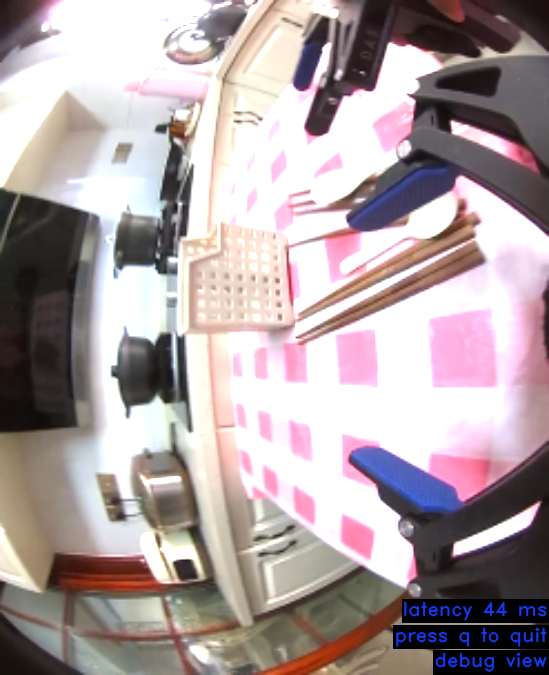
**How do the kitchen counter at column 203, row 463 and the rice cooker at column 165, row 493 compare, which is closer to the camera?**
The kitchen counter

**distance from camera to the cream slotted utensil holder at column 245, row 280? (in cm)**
32.6cm

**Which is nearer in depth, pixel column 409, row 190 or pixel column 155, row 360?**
Pixel column 409, row 190

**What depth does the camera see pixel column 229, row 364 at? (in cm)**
59.5cm

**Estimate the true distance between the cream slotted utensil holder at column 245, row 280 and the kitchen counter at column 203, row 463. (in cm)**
42.5cm

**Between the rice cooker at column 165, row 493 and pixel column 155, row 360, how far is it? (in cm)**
42.3cm

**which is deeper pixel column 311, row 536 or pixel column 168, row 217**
Pixel column 168, row 217

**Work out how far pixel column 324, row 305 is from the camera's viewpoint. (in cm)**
29.6cm

